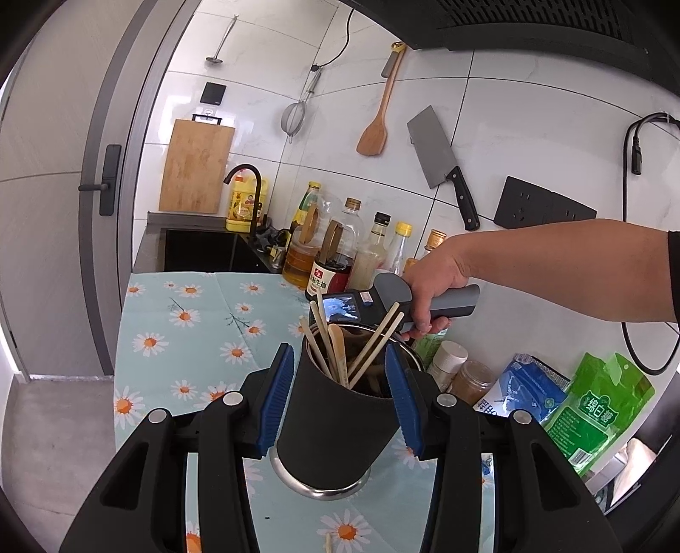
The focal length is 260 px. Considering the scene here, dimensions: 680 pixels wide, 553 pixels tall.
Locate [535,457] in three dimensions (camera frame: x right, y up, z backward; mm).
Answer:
(57, -51, -49)

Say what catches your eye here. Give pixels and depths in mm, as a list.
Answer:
- dark utensil holder (336, 421): 171 mm
- daisy tablecloth (191, 323): 408 mm

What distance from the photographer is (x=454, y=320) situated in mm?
456

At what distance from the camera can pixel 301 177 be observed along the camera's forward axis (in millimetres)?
888

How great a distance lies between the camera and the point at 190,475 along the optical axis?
0.591ft

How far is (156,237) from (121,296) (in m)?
0.440

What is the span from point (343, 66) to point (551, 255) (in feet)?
3.057

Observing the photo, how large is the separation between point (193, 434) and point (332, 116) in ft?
2.995

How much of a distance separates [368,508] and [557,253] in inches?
12.67

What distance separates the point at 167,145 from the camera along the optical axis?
72.5 centimetres

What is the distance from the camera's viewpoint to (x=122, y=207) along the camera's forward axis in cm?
72.8

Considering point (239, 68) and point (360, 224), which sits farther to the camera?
point (239, 68)

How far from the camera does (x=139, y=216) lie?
30.85 inches

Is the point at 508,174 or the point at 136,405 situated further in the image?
the point at 508,174

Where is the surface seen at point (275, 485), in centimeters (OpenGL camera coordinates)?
(-6.9, -20.9, -21.0)

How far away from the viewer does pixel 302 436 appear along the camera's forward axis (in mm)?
193

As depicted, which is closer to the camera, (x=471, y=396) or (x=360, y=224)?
(x=471, y=396)

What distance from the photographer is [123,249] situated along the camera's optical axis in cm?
79.7
